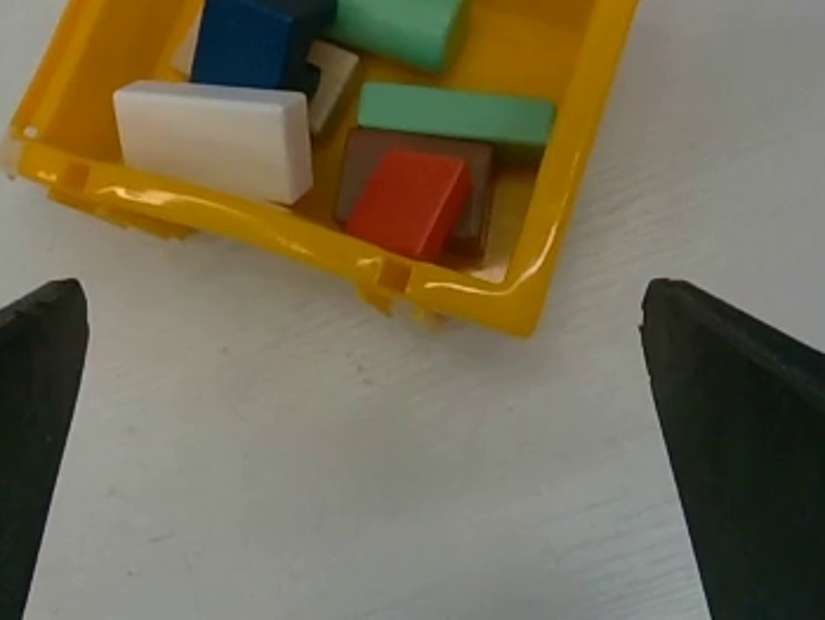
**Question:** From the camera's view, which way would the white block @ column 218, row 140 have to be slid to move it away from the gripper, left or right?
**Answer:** left

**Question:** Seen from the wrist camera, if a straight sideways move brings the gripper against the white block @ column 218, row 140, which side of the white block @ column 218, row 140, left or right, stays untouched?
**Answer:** left

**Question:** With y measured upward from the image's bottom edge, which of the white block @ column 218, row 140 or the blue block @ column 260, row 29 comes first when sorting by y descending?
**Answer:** the blue block

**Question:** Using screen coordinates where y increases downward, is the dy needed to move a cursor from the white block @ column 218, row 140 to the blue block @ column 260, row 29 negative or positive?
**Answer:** negative

